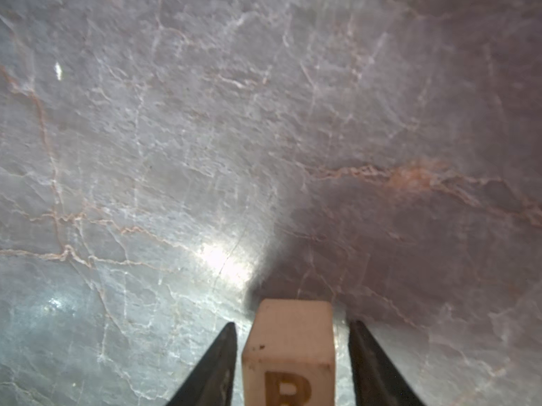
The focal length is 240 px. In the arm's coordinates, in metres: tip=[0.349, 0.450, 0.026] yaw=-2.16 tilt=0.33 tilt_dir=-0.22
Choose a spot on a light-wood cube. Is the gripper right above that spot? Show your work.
Light-wood cube: at (289, 351)
Spot straight below the gripper: (292, 339)
Offset right in the picture ~ 0.001 m
Offset up in the picture ~ 0.009 m, ignoring height (the point only appears below the landing spot because of the viewpoint)
Picture right, in the arm's axes = (cos(yaw), sin(yaw)) = (cos(-2.16), sin(-2.16)) = (-0.556, -0.831)
Picture up, in the arm's axes = (-sin(yaw), cos(yaw)) = (0.831, -0.556)
Move = offset right * picture right + offset up * picture up = 0.001 * (-0.556, -0.831) + 0.009 * (0.831, -0.556) = (0.007, -0.006) m
New position = tip + move = (0.349, 0.450) + (0.007, -0.006) = (0.356, 0.444) m
Distance to move = sqrt(0.007**2 + (-0.006)**2) = 0.009 m
Lined up (within 0.02 m)? 0.009 < 0.02, so yes
